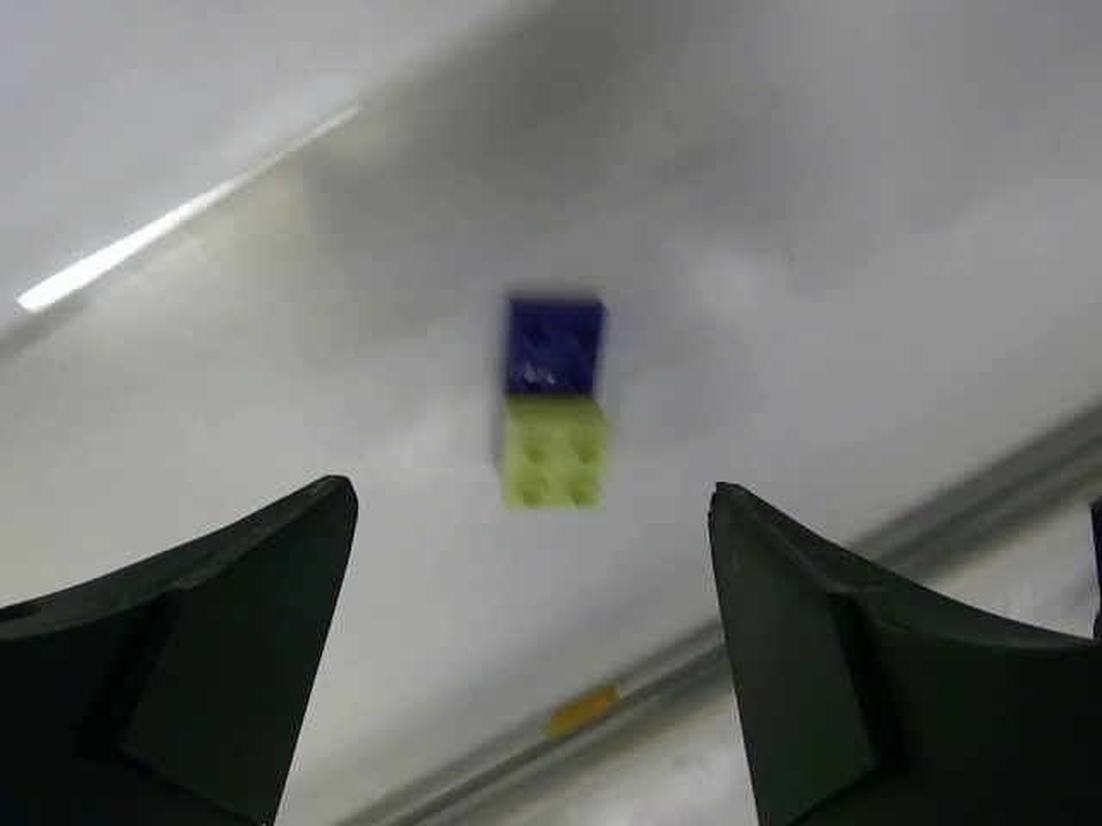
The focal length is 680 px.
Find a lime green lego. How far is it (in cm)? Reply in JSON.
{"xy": [557, 437], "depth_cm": 21.2}
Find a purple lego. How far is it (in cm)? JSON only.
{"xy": [553, 339], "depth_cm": 21.8}
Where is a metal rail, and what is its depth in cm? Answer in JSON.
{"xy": [1011, 494], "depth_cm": 30.0}
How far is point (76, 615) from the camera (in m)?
0.073
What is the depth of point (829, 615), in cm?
8.1
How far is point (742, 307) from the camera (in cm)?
23.5
